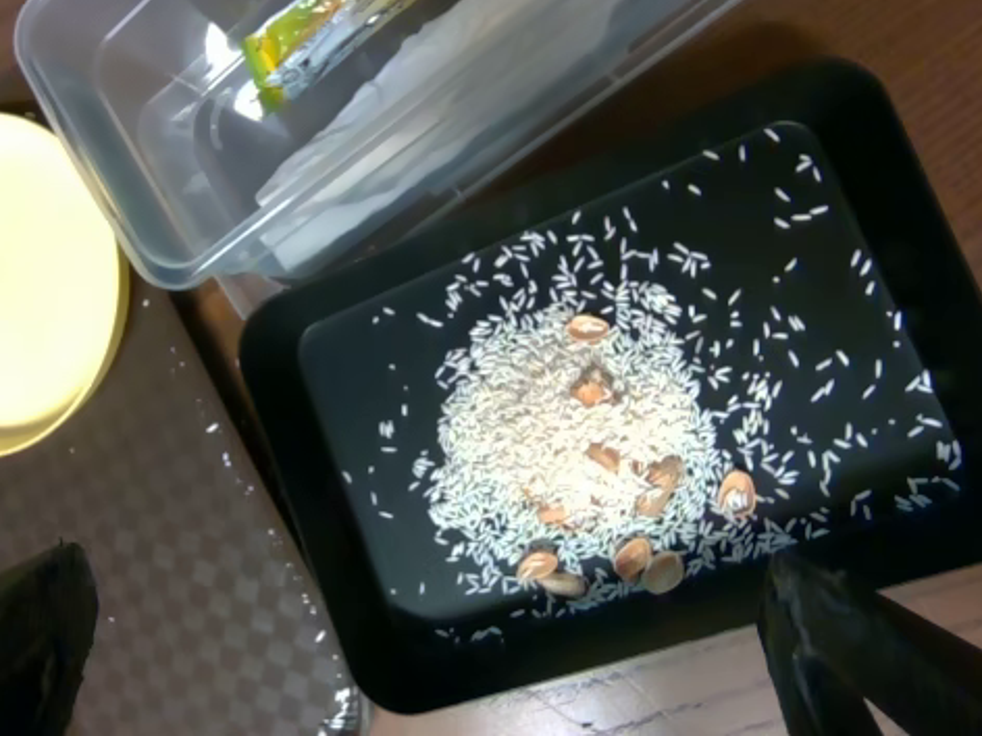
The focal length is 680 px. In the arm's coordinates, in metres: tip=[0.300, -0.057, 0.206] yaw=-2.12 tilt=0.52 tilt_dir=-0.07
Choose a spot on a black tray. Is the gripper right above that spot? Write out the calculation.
Black tray: at (824, 104)
Going straight down, the gripper lands at: (542, 452)
Offset right in the picture: about 0.111 m
Offset up in the picture: about 0.141 m
Picture right, in the arm's axes = (cos(yaw), sin(yaw)) = (cos(-2.12), sin(-2.12)) = (-0.522, -0.853)
Picture up, in the arm's axes = (-sin(yaw), cos(yaw)) = (0.853, -0.522)
Move = offset right * picture right + offset up * picture up = 0.111 * (-0.522, -0.853) + 0.141 * (0.853, -0.522) = (0.062, -0.168) m
New position = tip + move = (0.300, -0.057) + (0.062, -0.168) = (0.362, -0.225) m
Length of the move = sqrt(0.062^2 + (-0.168)^2) = 0.179 m
Lined up (within 0.02 m)? 0.179 >= 0.02, so no
